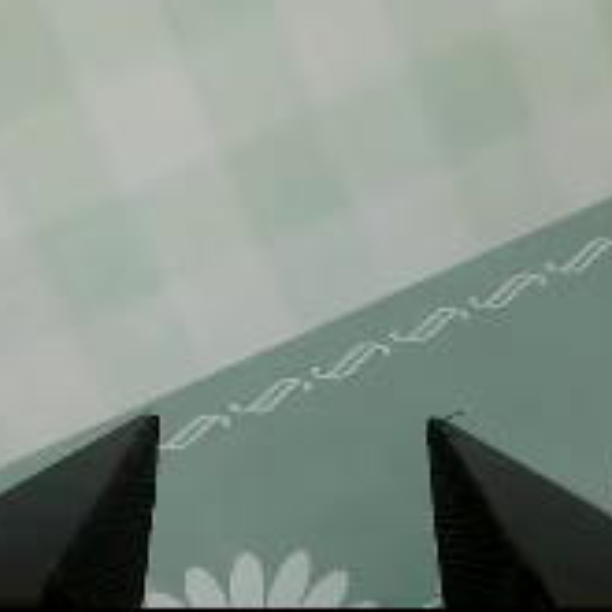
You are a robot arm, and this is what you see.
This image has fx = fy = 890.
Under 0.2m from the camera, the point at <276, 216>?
No.

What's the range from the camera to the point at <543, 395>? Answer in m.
0.366m.

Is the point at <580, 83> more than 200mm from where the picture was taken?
Yes.

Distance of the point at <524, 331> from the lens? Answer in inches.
14.2in.

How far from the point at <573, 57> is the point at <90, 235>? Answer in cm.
19.8cm.

